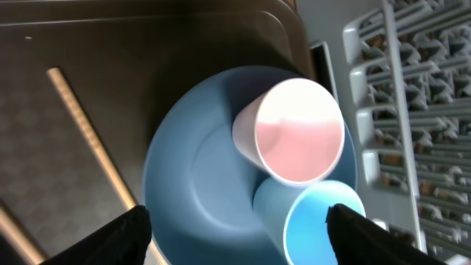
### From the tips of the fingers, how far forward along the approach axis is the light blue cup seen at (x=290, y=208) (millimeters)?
58

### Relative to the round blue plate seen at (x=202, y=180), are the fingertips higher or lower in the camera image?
lower

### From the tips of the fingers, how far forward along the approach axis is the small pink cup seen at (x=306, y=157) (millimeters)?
89

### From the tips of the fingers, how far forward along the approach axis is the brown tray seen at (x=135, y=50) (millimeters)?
154

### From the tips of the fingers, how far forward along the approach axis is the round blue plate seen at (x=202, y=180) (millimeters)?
118

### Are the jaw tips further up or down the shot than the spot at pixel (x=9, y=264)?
up

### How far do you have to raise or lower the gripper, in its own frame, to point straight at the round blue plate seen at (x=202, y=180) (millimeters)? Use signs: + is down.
72

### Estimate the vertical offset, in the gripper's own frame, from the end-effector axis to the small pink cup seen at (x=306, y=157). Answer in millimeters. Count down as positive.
27

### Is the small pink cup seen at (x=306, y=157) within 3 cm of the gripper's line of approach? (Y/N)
N

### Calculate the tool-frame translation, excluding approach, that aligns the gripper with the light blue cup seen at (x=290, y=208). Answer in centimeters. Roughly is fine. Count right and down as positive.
4, 5

